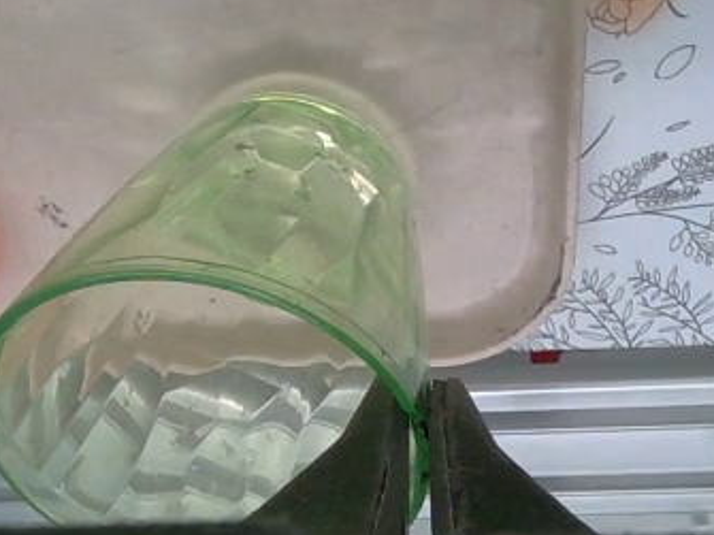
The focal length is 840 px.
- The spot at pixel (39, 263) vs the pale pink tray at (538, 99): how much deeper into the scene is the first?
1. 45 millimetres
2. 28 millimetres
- 1. 45 millimetres
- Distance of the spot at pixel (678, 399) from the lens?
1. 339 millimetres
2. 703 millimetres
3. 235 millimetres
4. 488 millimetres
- 3. 235 millimetres
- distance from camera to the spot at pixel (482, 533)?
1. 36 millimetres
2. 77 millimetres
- 2. 77 millimetres
